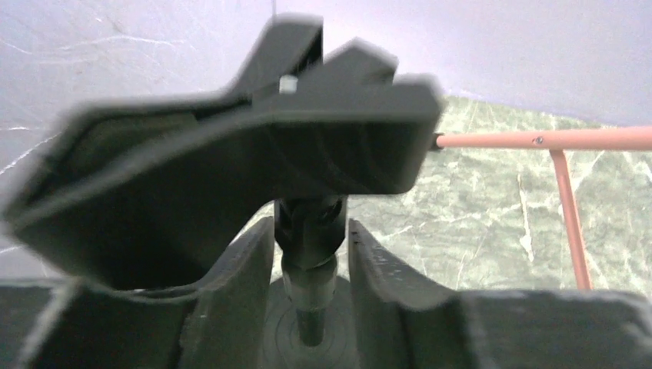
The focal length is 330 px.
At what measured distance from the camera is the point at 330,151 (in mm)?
93

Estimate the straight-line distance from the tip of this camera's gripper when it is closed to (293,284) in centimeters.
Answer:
2.9

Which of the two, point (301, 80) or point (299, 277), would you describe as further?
point (299, 277)

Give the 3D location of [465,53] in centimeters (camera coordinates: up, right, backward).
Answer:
(16.5, 17.4, -40.7)

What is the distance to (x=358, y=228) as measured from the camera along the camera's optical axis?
127 mm

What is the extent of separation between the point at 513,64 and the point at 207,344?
0.465 m

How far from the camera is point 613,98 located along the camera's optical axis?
41.2 cm

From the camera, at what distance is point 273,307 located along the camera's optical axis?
263 millimetres

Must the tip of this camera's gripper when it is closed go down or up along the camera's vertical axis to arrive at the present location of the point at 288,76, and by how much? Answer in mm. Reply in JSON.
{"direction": "up", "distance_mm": 52}

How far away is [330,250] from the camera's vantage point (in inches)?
5.54

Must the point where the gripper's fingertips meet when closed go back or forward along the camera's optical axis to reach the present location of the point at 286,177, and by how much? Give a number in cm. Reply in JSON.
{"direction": "back", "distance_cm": 5.0}

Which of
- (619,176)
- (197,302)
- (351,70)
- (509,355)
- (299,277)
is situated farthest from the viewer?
(619,176)

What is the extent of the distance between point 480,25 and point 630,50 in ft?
0.533

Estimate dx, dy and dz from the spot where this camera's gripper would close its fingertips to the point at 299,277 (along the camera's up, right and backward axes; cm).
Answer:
(-2.3, -0.5, 0.0)

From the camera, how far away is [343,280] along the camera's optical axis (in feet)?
0.939

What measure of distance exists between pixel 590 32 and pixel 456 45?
0.453ft

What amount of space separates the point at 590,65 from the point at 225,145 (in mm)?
470

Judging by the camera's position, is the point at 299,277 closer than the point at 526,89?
Yes

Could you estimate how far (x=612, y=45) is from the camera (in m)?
0.364

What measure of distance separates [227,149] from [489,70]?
426 millimetres

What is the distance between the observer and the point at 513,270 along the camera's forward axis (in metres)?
0.309

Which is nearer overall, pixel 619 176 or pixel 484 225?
pixel 484 225

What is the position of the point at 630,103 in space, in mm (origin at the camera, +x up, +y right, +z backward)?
(105, 385, -413)

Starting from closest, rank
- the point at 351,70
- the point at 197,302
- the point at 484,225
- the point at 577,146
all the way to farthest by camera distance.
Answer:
1. the point at 197,302
2. the point at 351,70
3. the point at 577,146
4. the point at 484,225

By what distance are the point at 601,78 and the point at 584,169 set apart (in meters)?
0.113

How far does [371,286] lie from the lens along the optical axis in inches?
2.99

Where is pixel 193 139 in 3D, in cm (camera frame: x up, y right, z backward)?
(1.2, -3.5, -8.7)
